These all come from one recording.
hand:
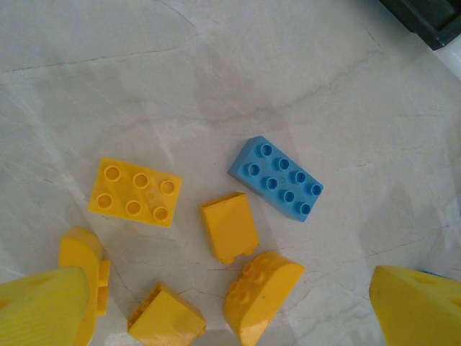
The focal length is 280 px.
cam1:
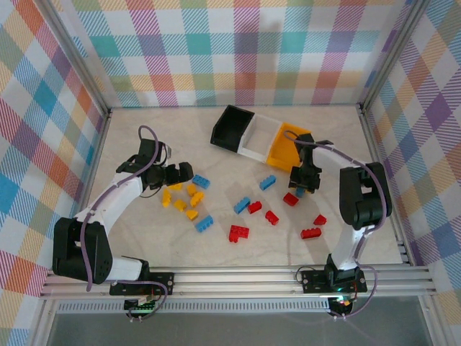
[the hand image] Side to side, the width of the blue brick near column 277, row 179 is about 0.033 m.
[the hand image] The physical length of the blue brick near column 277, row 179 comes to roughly 0.066 m.
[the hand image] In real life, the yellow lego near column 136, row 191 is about 0.047 m long.
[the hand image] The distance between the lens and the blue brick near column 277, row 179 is 0.196 m.
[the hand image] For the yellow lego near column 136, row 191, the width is 0.031 m.
